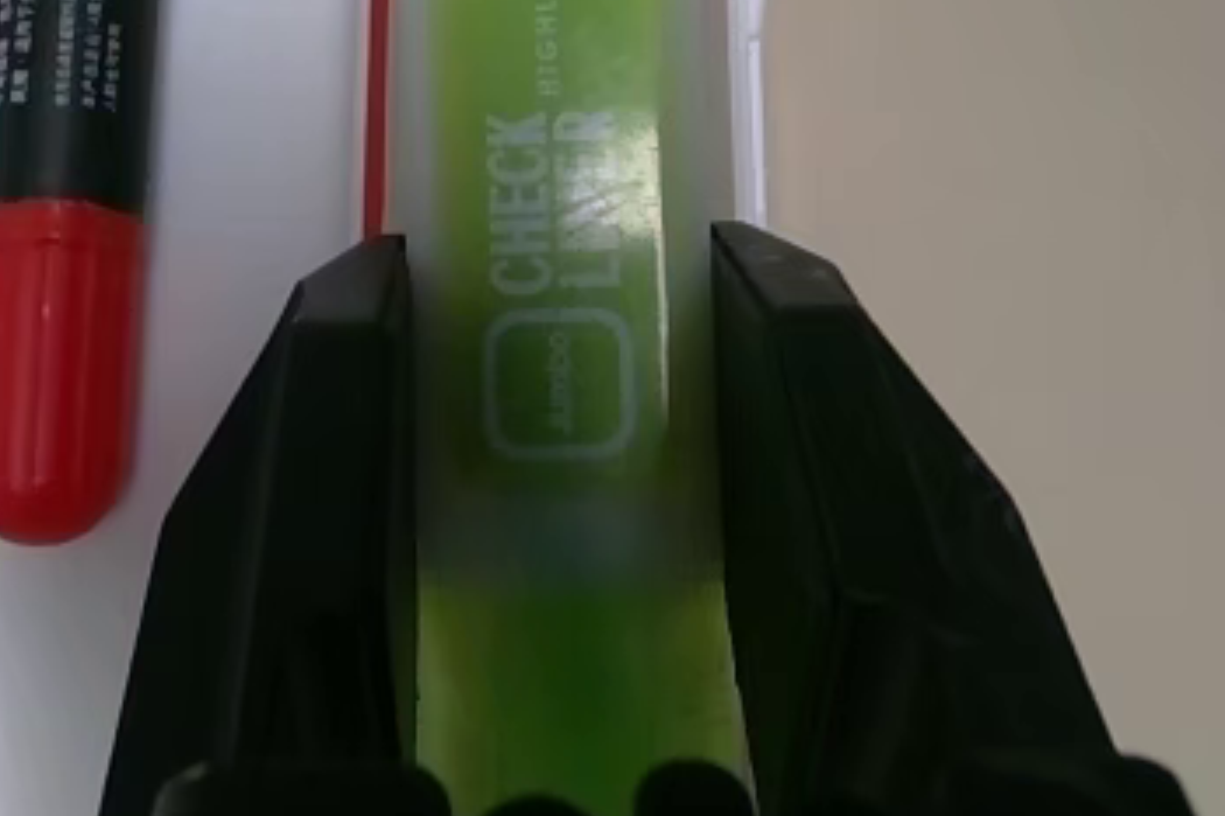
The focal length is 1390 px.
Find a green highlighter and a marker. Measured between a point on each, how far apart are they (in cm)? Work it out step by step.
Green highlighter: pixel (547, 190), depth ≈ 11.7 cm
Marker: pixel (50, 320), depth ≈ 13.7 cm
Offset in the image plane ≈ 4.9 cm
Depth offset = 13.7 − 11.7 = 2.0 cm
Distance = √(offset in the image plane² + depth offset²) = √(4.9² + 2.0²) = 5.3 cm
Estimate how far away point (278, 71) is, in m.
0.150
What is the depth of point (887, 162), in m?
0.142
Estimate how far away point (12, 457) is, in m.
0.136
